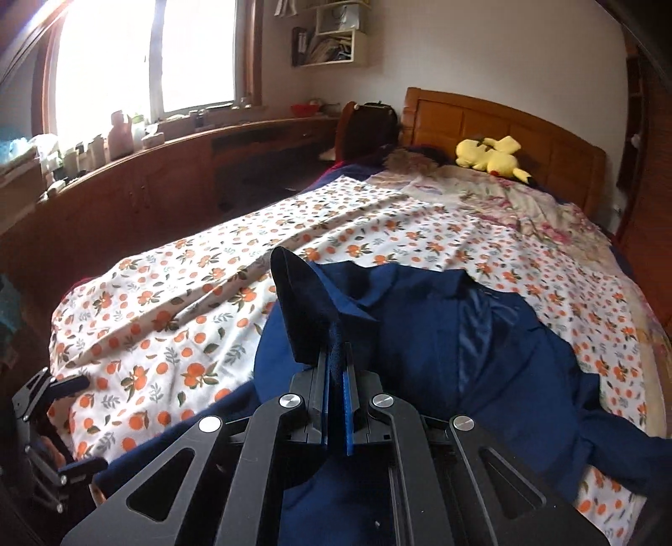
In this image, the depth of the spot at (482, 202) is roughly 38.0 in.
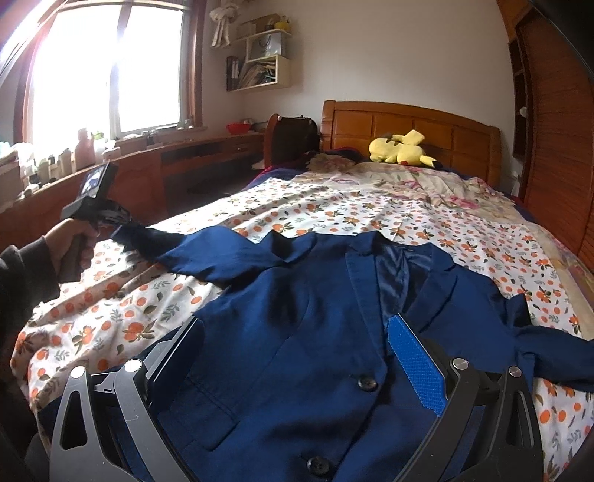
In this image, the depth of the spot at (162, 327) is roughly 11.2 in.
